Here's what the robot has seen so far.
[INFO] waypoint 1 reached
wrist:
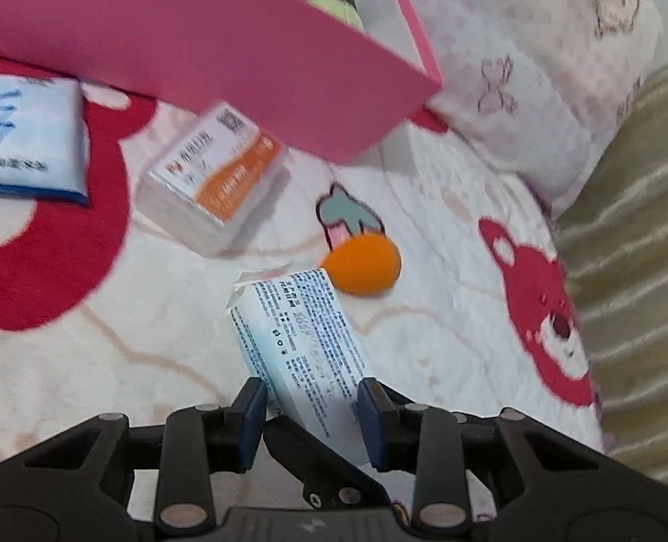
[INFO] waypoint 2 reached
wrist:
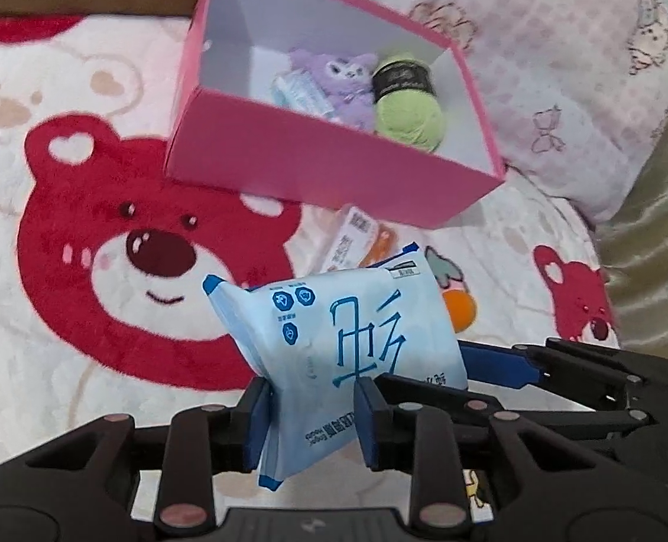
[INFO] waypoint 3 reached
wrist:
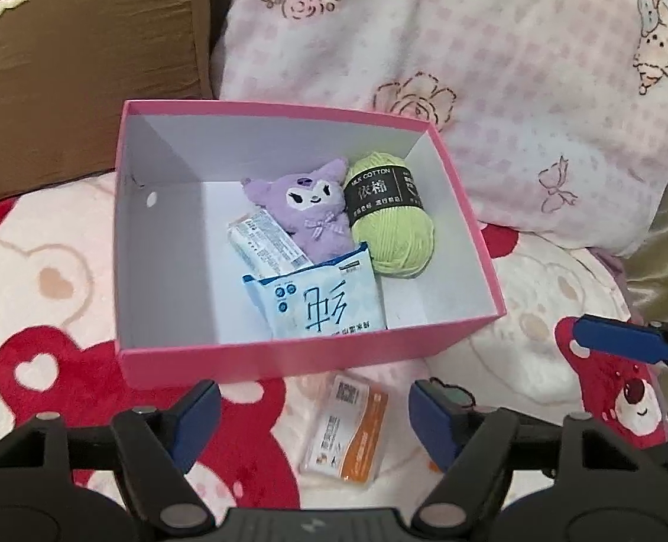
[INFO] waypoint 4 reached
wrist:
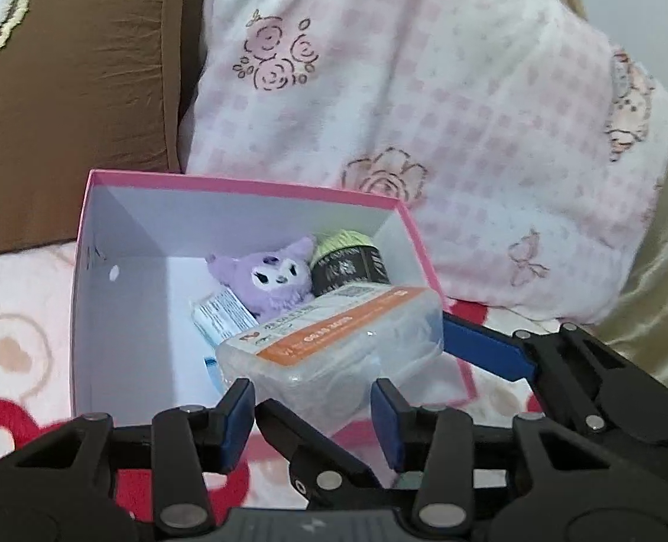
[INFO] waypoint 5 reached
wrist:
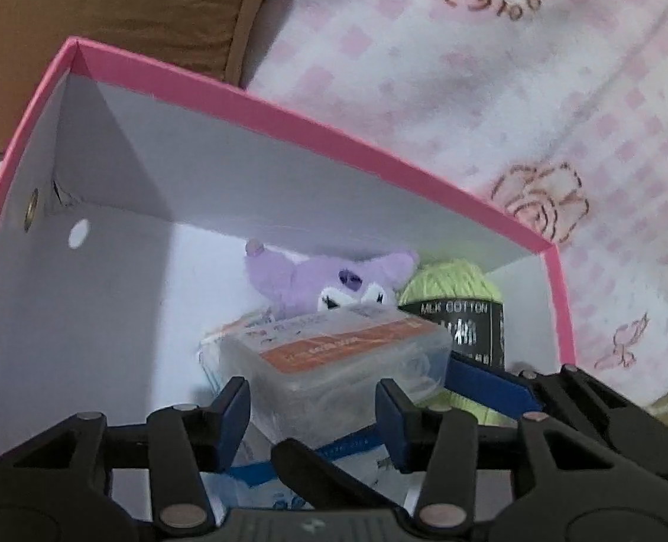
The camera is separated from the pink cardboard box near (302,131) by 16.5cm.
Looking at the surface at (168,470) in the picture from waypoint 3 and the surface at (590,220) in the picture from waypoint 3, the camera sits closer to the surface at (168,470) in the picture from waypoint 3.
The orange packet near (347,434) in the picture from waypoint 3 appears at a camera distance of 32.7cm.
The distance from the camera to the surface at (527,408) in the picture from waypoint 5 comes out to 17.0cm.
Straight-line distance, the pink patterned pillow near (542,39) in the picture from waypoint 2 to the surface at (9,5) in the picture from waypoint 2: 62.2cm.
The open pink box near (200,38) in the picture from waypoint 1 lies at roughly 21.7cm from the camera.
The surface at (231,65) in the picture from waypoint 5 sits 19.8cm from the camera.
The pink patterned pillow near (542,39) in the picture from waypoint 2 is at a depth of 47.3cm.
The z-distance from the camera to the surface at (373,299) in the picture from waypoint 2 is 17.8cm.
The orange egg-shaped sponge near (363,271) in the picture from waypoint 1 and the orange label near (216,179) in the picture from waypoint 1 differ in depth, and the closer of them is the orange label.
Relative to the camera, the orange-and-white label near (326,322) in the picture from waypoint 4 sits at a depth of 17.4cm.
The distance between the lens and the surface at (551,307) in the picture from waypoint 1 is 47.1cm.
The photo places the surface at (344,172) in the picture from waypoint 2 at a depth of 35.2cm.
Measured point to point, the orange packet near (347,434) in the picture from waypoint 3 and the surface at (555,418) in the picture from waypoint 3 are 25.7cm apart.
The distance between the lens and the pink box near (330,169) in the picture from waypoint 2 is 34.8cm.
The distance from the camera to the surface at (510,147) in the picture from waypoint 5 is 23.5cm.
